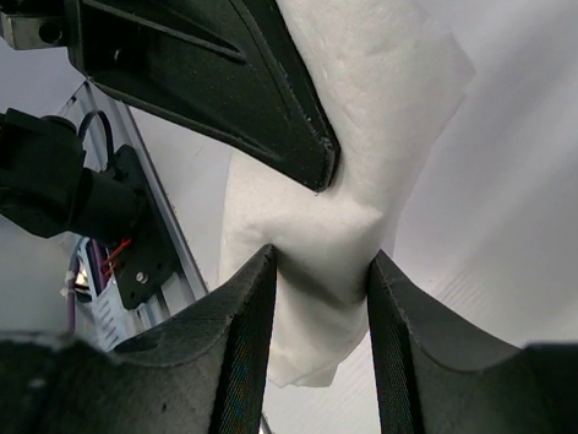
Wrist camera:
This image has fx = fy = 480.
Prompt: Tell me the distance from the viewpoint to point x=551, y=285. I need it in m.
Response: 0.242

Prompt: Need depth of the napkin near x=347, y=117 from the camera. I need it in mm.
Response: 103

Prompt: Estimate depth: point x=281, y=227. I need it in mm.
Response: 137

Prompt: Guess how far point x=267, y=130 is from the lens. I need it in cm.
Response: 12.0

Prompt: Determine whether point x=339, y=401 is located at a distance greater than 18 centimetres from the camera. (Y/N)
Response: Y

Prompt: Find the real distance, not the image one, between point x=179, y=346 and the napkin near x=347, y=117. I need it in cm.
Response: 5.7

